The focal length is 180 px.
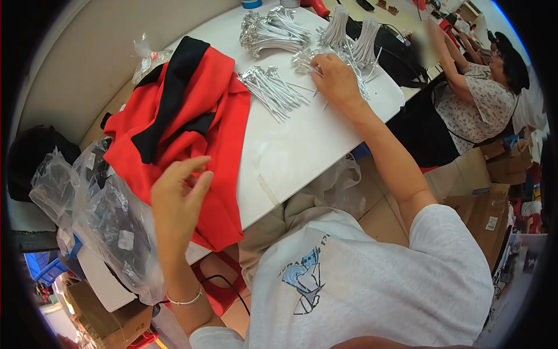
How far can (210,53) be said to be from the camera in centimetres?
25.3

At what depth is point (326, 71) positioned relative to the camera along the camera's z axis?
254 millimetres

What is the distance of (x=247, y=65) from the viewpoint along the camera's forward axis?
0.336 m

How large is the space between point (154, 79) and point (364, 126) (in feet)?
1.520

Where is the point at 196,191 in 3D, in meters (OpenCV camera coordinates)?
(-0.106, 0.017, 0.208)

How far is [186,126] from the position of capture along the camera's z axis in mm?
274

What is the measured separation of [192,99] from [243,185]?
0.179m

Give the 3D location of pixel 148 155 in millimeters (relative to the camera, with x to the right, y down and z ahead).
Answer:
(-220, -38, 235)

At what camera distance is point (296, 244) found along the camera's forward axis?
40.7 cm

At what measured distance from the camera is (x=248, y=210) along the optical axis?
0.311 meters

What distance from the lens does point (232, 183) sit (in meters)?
0.296

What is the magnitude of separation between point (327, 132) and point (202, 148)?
0.232 meters

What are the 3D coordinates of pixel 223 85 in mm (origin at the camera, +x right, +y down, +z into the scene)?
(-108, -173, 291)

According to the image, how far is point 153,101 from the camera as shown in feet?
0.922

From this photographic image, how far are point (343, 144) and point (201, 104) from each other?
26.7 centimetres

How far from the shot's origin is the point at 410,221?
24.4 cm
